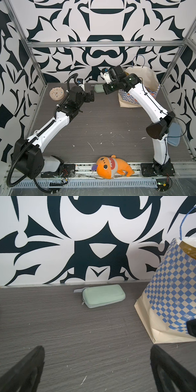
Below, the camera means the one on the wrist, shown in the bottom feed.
Q1. How far back from the lens is the mint-green case seen at (103, 296)? In inches, please. No need to be exact.
A1. 17 inches.

Q2. Left of the end effector or right of it, where's the mint-green case seen at (103, 296)?
A2. Right.

